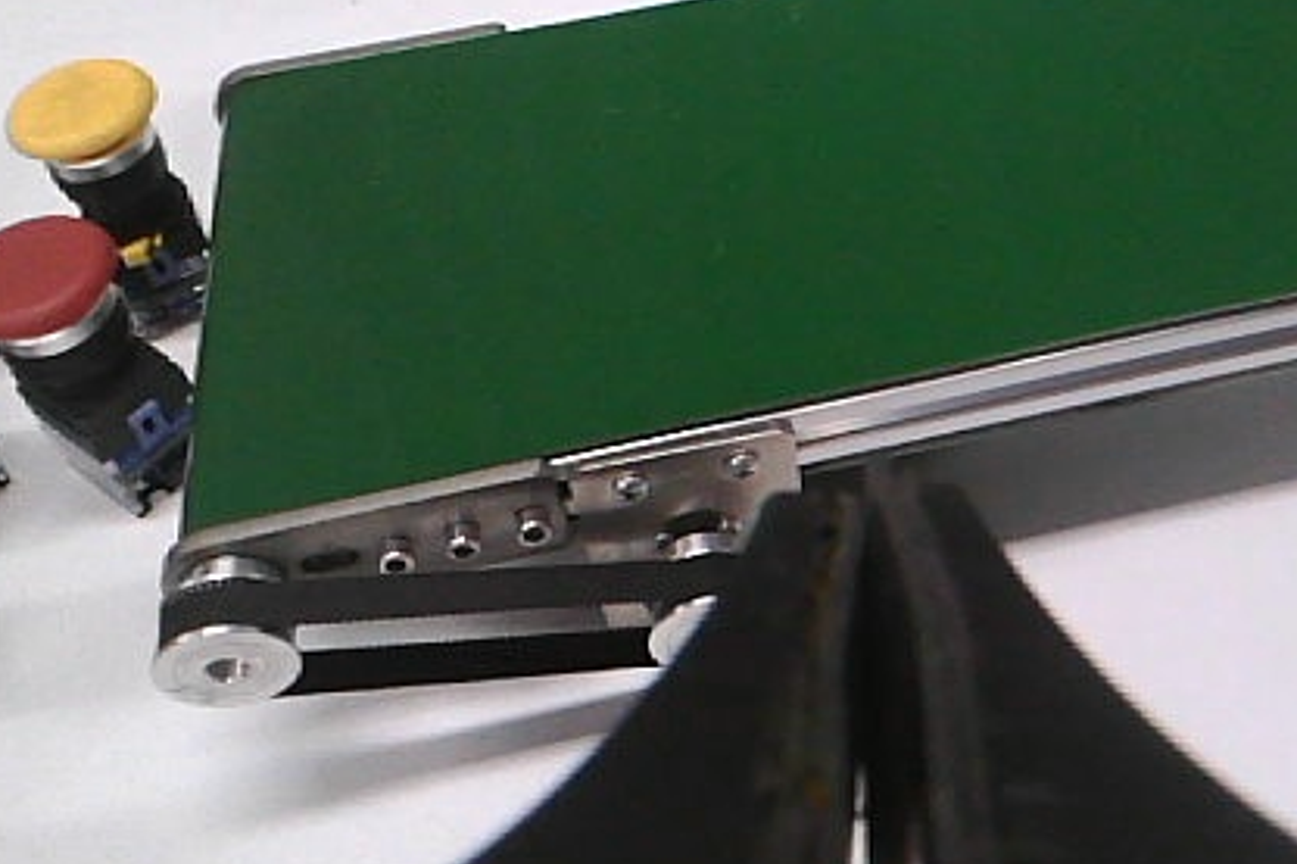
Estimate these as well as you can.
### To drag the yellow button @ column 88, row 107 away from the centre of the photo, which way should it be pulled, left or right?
left

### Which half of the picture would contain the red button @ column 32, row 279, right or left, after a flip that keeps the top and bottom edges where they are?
right

